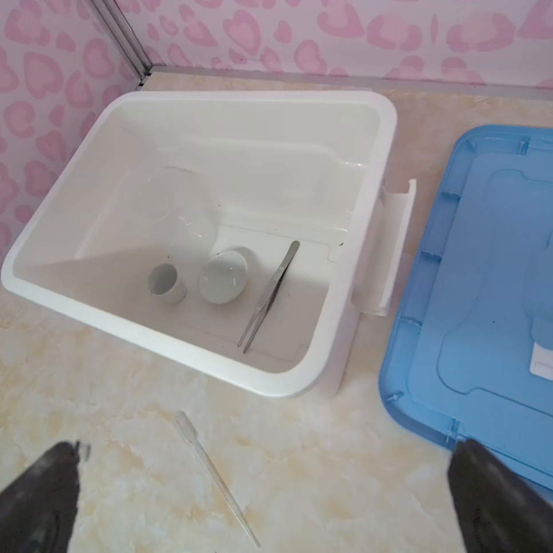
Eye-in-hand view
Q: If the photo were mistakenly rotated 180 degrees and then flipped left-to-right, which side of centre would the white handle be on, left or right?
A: Right.
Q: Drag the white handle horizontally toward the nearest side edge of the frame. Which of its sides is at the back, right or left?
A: Left.
